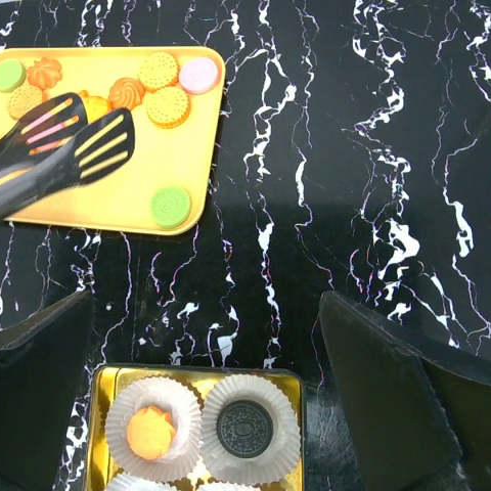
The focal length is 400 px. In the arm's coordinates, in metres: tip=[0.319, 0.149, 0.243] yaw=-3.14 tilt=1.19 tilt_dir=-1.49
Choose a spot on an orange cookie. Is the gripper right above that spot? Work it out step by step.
Orange cookie: pixel (148, 431)
Where the gripper would land: (256, 346)
Gap right in the image ≈ -0.093 m
Gap up in the image ≈ -0.070 m
Image right, in the arm's axes = (cos(yaw), sin(yaw)) = (cos(-3.14), sin(-3.14)) = (-1.000, -0.002)
Image up, in the arm's axes = (-sin(yaw), cos(yaw)) = (0.002, -1.000)
Move = gap right × image right + gap up × image up = -0.093 × (-1.000, -0.002) + (-0.070) × (0.002, -1.000) = (0.093, 0.070) m
Goal = tip + move = (0.319, 0.149) + (0.093, 0.070) = (0.412, 0.219) m
Distance to move = √(0.093² + 0.070²) = 0.116 m
Lined up (within 0.02 m)? 0.116 ≥ 0.02, so no
